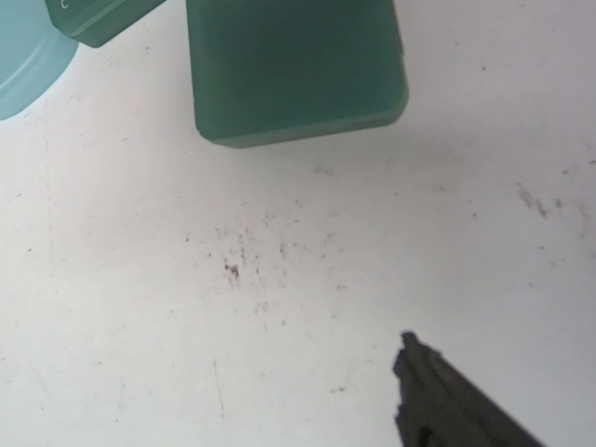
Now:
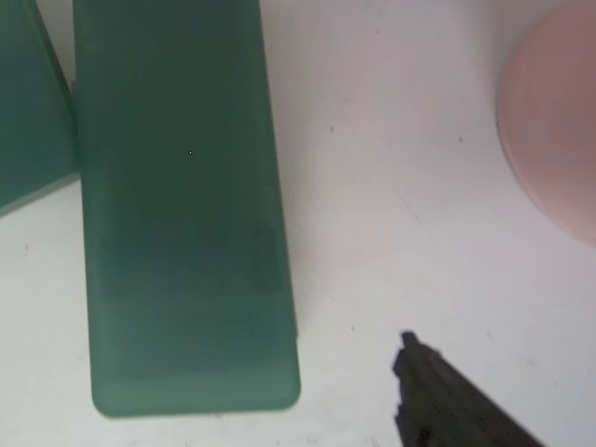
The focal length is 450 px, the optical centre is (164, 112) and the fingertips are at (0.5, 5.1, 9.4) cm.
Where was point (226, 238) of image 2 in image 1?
out of view
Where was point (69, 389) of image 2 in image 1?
[183, 154]
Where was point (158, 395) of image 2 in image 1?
[257, 119]
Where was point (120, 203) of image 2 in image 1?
out of view
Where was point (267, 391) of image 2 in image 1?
[367, 94]
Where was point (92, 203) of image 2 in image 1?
out of view
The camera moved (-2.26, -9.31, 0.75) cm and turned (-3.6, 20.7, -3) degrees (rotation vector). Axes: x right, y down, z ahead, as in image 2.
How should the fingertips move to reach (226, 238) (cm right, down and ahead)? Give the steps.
Same point in image 1: out of view, so can't triangulate
Depth by eye ≈ 15.1 cm
Right of the camera ≈ 2.1 cm
Down from the camera ≈ 4.0 cm
From the fingertips = (right, down, depth) − fingertips = (2.1, 4.0, 15.1) − (0.5, 5.1, 9.4) = (1.6, -1.1, 5.7) cm
Is that point where the fingertips would close? no
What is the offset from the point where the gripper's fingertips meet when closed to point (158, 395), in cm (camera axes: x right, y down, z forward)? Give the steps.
Same point in image 1: (257, 119)
Lens distortion: small
Without the rotation = (257, 119) rotated by (3.6, -20.7, 3) degrees = (93, 91)
Disparity in y = 91 − 395 = -304 px
Pixels from centre = 91 − 112 = -21 px
Depth = (focal length × move down − pixels from centre × move ahead) / disparity = (450 × (-9.31) − (-21) × 0.75) / (-304) = (-4189.5 − (-15.75)) / (-304) = -4173.75 / (-304) = 13.7 cm
Right of the camera ≈ -0.2 cm
Down from the camera ≈ 8.0 cm
From the fingertips = (right, down, depth) − fingertips = (-0.2, 8.0, 13.7) − (0.5, 5.1, 9.4) = (-0.7, 2.9, 4.3) cm
Is that point where the fingertips would close? no
